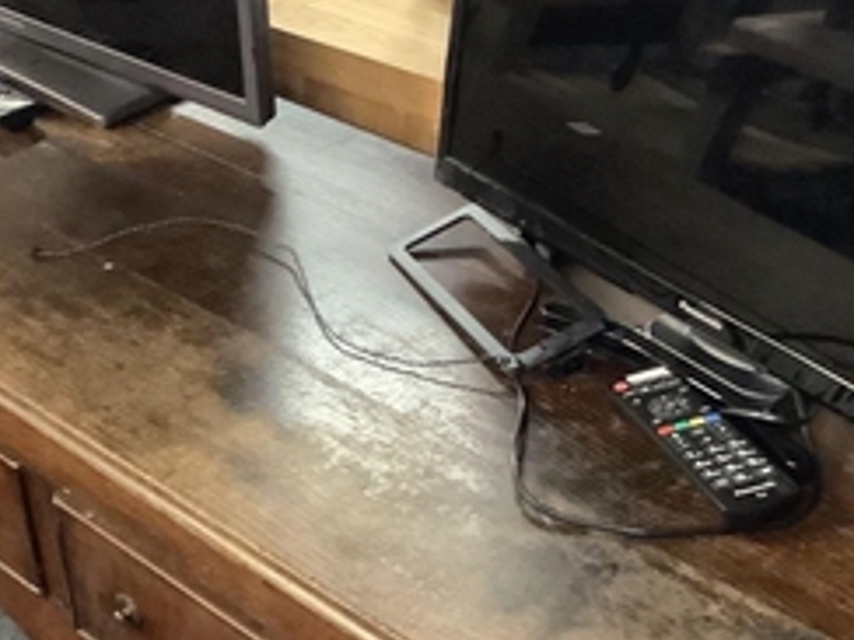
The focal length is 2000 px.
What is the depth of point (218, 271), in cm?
170.8
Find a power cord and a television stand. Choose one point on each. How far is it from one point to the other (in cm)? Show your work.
Power cord: at (523, 400), depth ~ 152.7 cm
Television stand: at (474, 323), depth ~ 160.0 cm
Offset in the image plane ~ 7.1 cm
Depth offset = 160.0 - 152.7 = 7.3 cm
Distance = sqrt(offset in the image plane**2 + depth offset**2) = sqrt(7.1**2 + 7.3**2) = 10.2 cm
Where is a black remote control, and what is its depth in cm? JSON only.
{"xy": [708, 445], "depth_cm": 144.8}
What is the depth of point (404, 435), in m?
1.50
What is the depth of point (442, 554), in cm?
139.2
